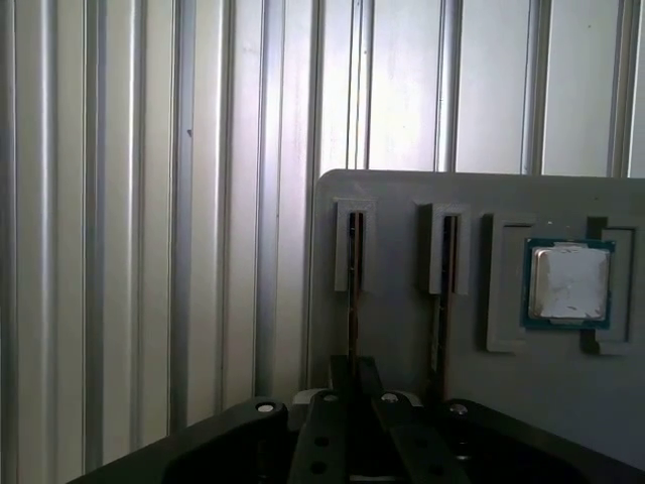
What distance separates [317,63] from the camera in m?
0.175

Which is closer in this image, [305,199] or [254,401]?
[254,401]

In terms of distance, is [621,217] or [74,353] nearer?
[621,217]

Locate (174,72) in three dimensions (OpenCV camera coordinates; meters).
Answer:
(-0.066, -0.077, 0.176)

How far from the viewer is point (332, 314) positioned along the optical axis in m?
0.174

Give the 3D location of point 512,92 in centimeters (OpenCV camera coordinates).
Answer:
(8.4, -6.8, 17.4)

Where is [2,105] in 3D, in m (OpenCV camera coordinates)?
(-0.144, -0.063, 0.177)

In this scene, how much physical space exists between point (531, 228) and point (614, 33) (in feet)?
0.313

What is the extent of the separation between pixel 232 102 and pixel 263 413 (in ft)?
0.434

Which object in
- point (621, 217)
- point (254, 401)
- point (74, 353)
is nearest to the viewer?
point (254, 401)

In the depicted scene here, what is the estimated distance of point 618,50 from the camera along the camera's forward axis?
0.570ft

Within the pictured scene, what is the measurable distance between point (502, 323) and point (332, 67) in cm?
13.2

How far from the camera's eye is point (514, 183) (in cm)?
17.0

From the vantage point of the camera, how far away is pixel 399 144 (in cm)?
17.5

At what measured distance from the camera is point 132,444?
0.183 meters

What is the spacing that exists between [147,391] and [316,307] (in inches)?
3.48

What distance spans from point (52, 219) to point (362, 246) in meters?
0.139

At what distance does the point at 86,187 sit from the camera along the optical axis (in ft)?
0.582

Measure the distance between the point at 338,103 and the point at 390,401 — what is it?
0.124 metres

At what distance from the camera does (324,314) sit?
17.4 cm

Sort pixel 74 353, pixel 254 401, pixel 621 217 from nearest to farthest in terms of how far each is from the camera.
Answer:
pixel 254 401, pixel 621 217, pixel 74 353

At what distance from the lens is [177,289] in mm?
180
